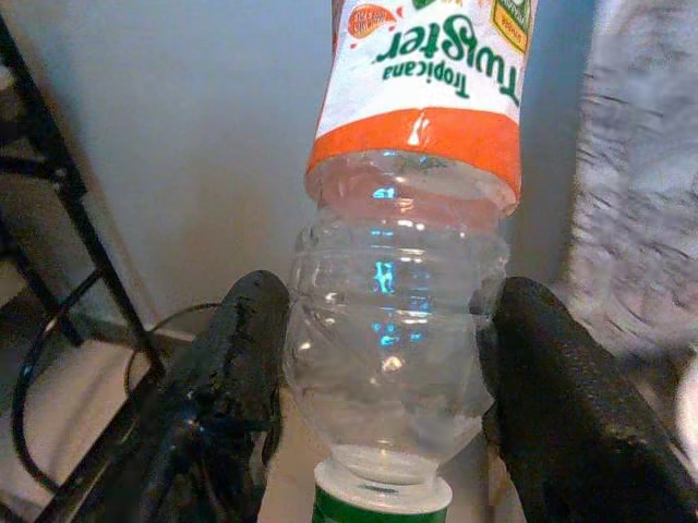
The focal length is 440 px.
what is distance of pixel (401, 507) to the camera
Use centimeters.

About 7.5 cm.

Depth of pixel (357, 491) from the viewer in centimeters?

About 7.8 cm.

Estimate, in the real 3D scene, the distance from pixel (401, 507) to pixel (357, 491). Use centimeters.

About 0.8 cm.

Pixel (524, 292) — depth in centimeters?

About 8.6 cm.

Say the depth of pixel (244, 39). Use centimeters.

About 52.6 cm.

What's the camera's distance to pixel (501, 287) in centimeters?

About 8.9 cm.

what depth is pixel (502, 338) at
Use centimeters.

About 8.5 cm.

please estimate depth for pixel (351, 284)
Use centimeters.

About 8.4 cm.

